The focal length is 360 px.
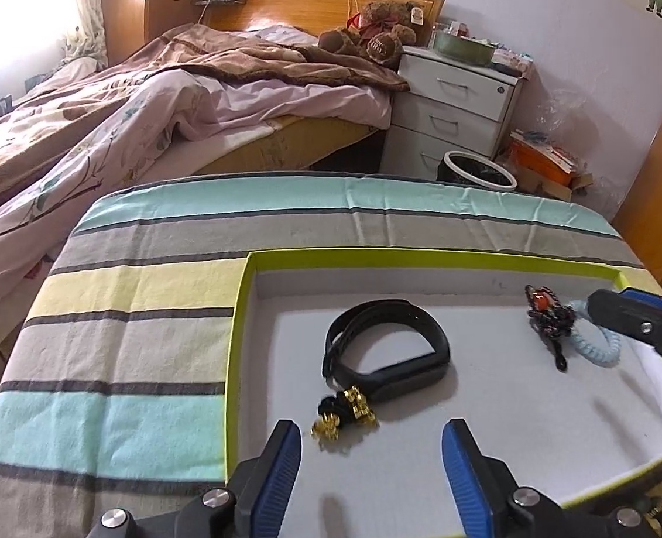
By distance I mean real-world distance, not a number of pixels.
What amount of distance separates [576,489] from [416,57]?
1247 millimetres

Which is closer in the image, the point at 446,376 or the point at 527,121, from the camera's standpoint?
the point at 446,376

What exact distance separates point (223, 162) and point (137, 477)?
0.69 m

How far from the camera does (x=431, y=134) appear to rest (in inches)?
46.24

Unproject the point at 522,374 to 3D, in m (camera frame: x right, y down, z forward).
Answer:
(0.110, 0.058, 0.178)

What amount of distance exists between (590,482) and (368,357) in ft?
0.47

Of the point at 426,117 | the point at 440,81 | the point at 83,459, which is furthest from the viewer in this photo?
the point at 426,117

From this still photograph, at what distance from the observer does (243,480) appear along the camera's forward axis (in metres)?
0.08

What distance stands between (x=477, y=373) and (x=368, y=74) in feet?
3.83

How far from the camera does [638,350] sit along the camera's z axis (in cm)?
19.3

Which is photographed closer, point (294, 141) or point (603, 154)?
point (294, 141)

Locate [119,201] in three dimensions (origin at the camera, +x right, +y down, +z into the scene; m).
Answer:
(-0.196, -0.071, 0.290)

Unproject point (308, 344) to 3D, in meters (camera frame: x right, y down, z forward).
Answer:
(-0.012, 0.040, 0.187)

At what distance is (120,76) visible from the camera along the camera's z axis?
1180 mm

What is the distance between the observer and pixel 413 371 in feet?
0.51

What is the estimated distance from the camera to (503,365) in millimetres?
183

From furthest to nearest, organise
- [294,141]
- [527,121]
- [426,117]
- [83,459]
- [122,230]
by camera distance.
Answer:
[527,121], [426,117], [294,141], [122,230], [83,459]

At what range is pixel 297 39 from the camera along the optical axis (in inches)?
55.06

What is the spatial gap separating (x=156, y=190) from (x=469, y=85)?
1059 millimetres

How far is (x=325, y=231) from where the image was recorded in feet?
0.87

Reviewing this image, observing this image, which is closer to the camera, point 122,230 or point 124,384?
point 124,384

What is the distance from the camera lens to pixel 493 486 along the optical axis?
6.9 centimetres

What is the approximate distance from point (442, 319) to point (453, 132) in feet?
3.64
